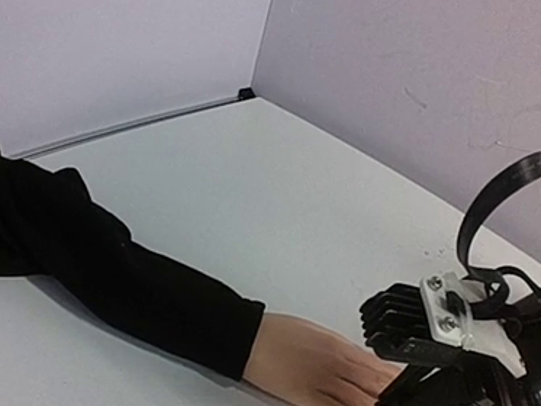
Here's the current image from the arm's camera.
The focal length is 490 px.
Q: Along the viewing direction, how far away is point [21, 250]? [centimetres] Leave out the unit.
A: 38.2
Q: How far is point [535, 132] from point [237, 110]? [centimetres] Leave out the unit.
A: 46.4
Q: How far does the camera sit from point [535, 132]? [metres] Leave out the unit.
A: 0.633
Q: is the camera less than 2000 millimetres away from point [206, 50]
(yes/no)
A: Yes
